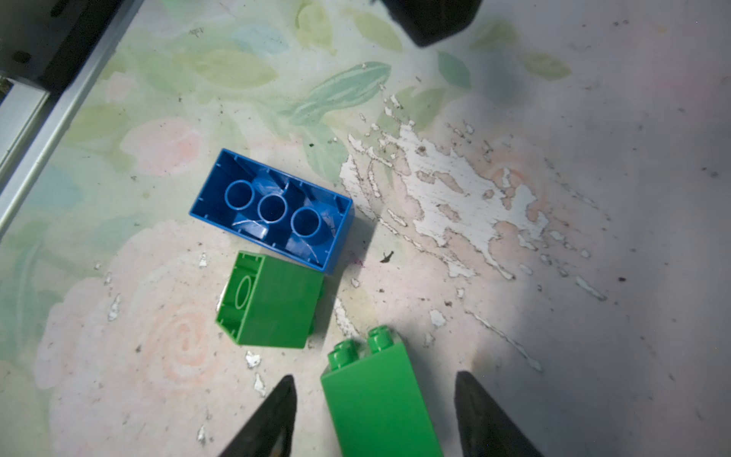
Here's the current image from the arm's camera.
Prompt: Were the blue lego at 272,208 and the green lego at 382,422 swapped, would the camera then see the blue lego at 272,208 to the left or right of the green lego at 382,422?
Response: right

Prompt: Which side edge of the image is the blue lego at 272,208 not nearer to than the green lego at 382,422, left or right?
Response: right

